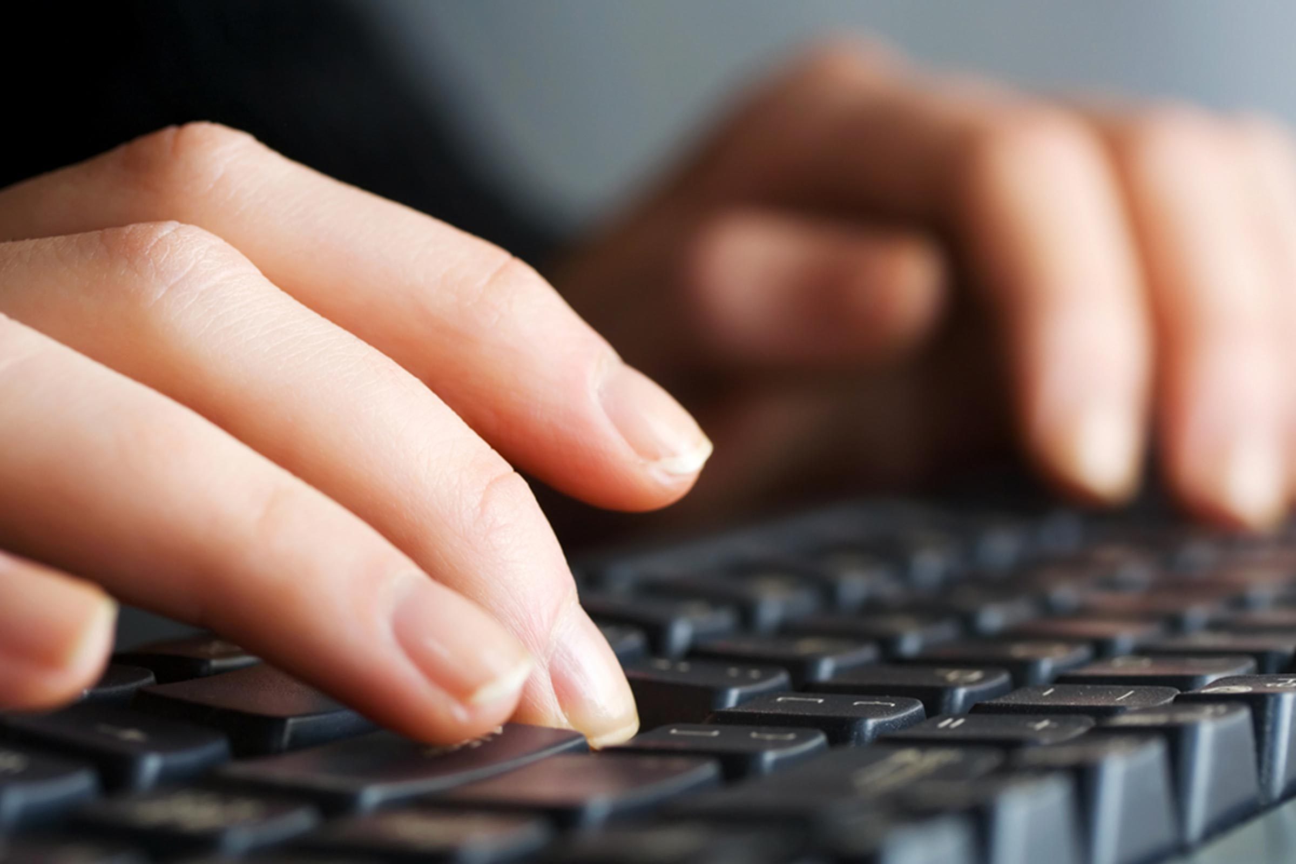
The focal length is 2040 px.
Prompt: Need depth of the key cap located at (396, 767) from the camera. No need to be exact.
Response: Around 18 cm.

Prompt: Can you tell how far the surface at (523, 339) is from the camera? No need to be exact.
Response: It's 23 cm away.

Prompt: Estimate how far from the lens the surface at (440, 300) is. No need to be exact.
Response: 23 cm or so.

